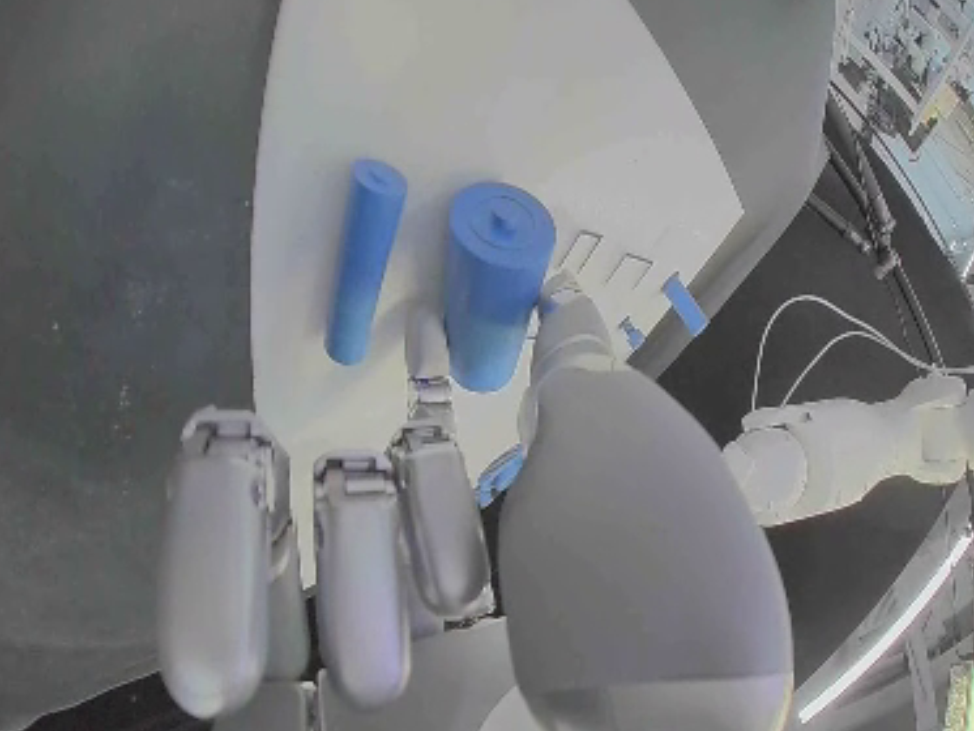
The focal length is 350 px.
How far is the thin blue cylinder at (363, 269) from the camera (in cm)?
8.5
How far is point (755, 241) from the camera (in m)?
0.426
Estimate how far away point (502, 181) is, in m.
0.111
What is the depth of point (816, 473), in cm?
30.4
